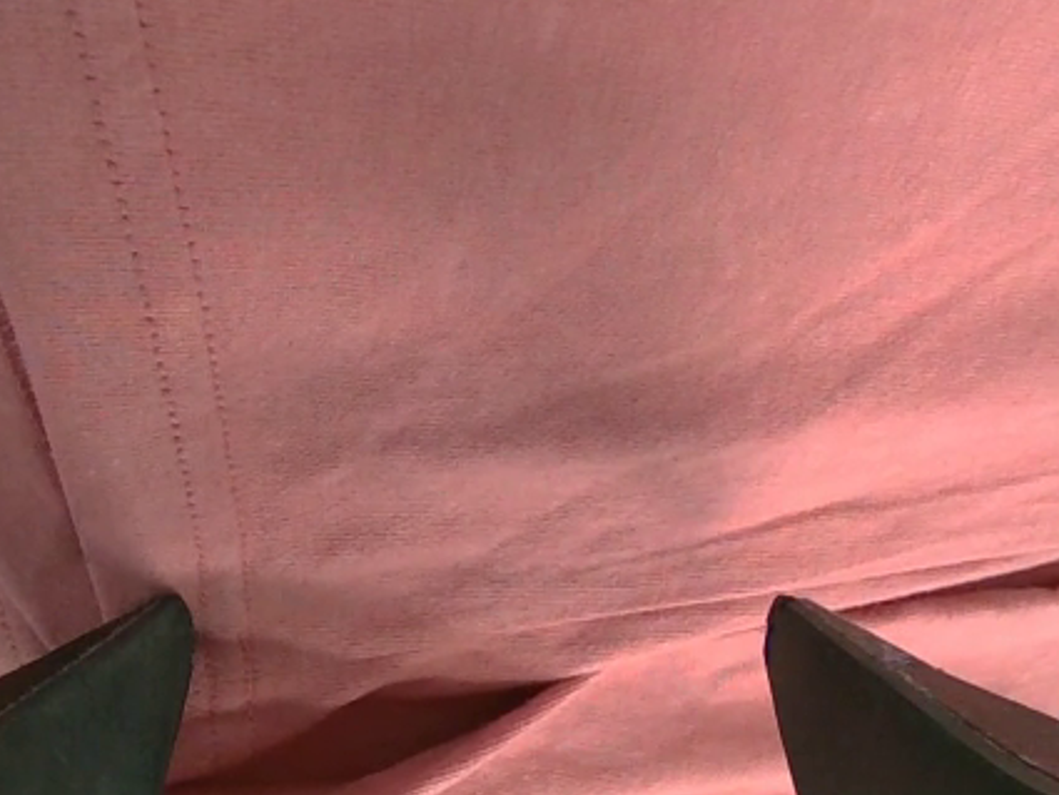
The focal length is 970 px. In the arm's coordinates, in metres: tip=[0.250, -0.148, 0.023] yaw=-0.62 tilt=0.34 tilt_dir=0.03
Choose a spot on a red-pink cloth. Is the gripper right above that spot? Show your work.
Red-pink cloth: at (432, 728)
Where the gripper would land: (462, 633)
Gap right in the image: about -0.006 m
Gap up in the image: about -0.019 m
Image right, in the arm's axes = (cos(yaw), sin(yaw)) = (cos(-0.62), sin(-0.62)) = (0.814, -0.581)
Image up, in the arm's axes = (-sin(yaw), cos(yaw)) = (0.581, 0.814)
Move = gap right * image right + gap up * image up = -0.006 * (0.814, -0.581) + (-0.019) * (0.581, 0.814) = (-0.016, -0.012) m
New position = tip + move = (0.250, -0.148) + (-0.016, -0.012) = (0.234, -0.160) m
Length of the move = sqrt((-0.016)^2 + (-0.012)^2) = 0.02000 m
Lined up (within 0.02 m)? 0.02000 >= 0.02, so no
